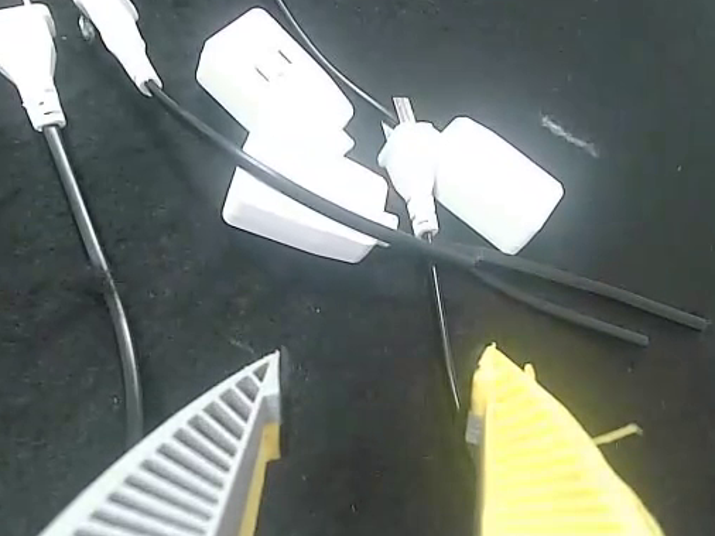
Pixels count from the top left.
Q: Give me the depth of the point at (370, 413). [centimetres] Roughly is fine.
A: 20 centimetres.
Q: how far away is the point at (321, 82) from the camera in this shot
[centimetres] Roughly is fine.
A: 21 centimetres.
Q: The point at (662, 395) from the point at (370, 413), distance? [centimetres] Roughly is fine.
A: 11 centimetres.
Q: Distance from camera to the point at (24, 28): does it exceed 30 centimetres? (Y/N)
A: N.
